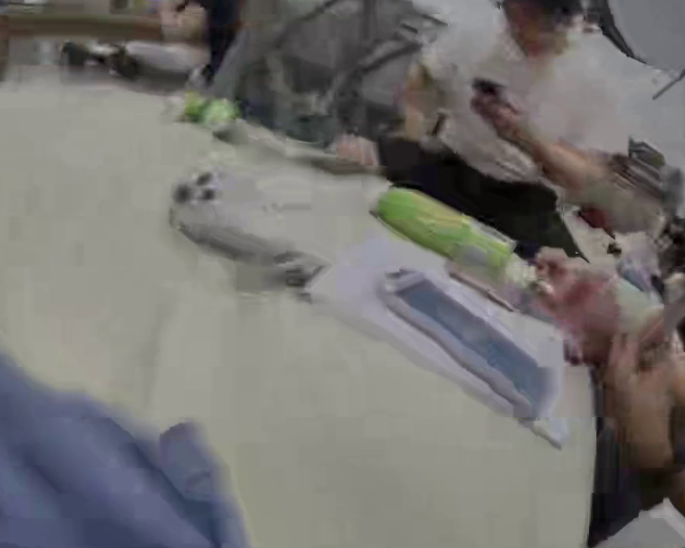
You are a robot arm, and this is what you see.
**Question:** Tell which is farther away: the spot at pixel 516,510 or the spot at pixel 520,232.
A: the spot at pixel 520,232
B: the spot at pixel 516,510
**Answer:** A

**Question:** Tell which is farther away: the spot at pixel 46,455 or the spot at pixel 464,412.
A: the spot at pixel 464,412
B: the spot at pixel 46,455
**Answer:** A

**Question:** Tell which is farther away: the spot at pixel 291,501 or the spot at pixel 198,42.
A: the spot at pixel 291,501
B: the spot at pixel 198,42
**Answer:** B

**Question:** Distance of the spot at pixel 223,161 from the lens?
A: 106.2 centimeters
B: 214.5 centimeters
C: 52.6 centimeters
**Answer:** C

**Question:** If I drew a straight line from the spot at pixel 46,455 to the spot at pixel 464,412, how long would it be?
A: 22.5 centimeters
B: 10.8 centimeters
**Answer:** A

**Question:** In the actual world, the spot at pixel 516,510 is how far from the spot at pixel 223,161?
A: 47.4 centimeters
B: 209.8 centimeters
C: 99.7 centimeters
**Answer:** A

